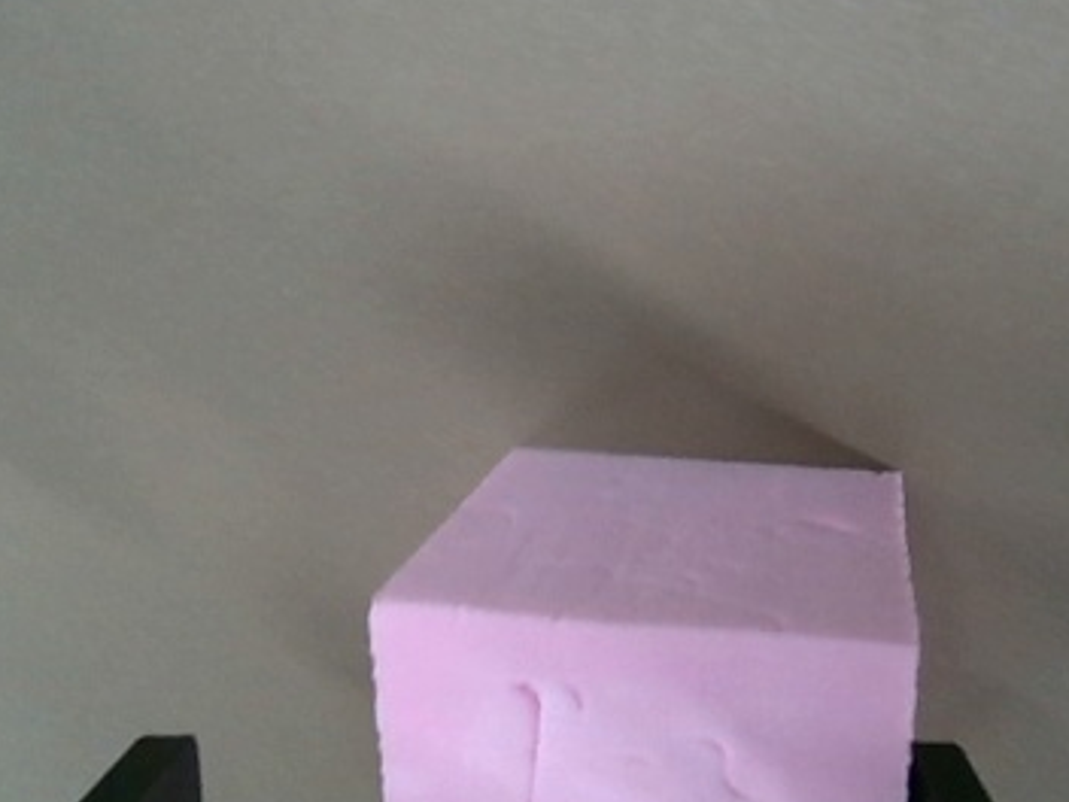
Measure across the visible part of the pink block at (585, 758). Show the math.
Real size ≈ 6.2 cm
Opposite edges: (381, 745), (902, 779)
Size in the image = √((902 - 381)² + (779 - 745)²) = 522 px
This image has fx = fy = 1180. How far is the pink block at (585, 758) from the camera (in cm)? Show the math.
Depth = focal length · real size / size in the image = 1180 · 6.2 / 522 = 14.0 cm
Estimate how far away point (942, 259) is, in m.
0.175
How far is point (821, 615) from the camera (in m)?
0.138
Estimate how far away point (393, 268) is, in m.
0.191
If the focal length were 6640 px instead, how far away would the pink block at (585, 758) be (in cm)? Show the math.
Depth = focal length · real size / size in the image = 6640 · 6.2 / 522 = 78.9 cm
